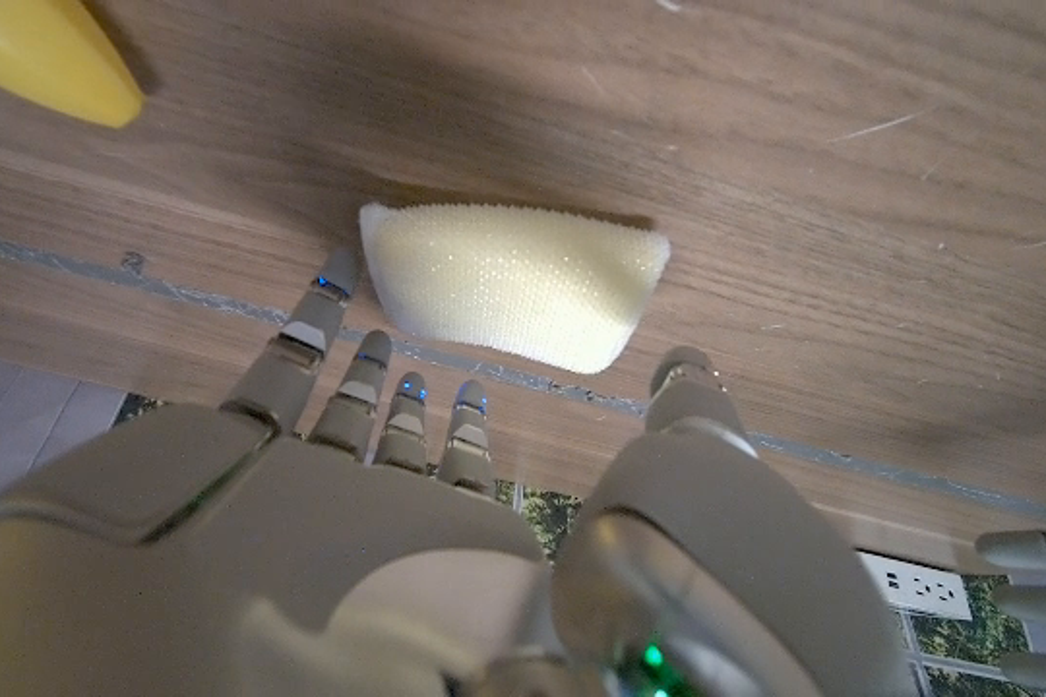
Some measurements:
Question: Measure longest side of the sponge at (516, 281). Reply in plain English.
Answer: Along its longest axis, the sponge at (516, 281) measures 105 mm.

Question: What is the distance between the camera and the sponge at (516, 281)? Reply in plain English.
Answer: From where the picture was taken, the sponge at (516, 281) is about 156 mm away.

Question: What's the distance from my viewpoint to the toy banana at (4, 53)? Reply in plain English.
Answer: The z-distance from the camera to the toy banana at (4, 53) is 104 mm.

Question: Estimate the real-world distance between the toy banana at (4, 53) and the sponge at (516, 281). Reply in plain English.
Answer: distance from the toy banana at (4, 53) to the sponge at (516, 281) is roughly 146 mm

